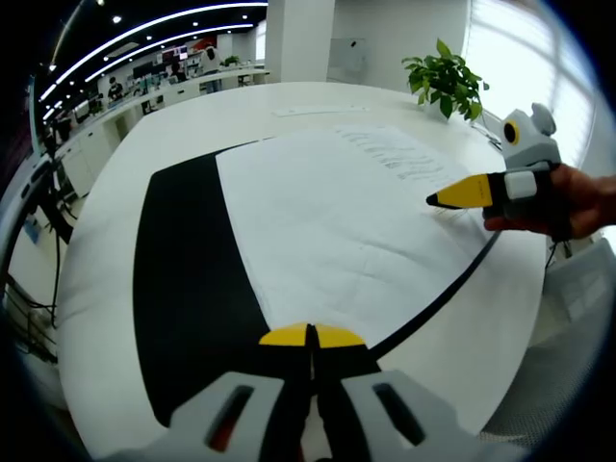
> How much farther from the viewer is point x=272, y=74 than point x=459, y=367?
Around 210.0cm.
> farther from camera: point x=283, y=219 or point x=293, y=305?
Point x=283, y=219.
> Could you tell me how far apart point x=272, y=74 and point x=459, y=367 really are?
Around 318.5cm.
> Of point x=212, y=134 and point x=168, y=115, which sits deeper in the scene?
Point x=168, y=115.
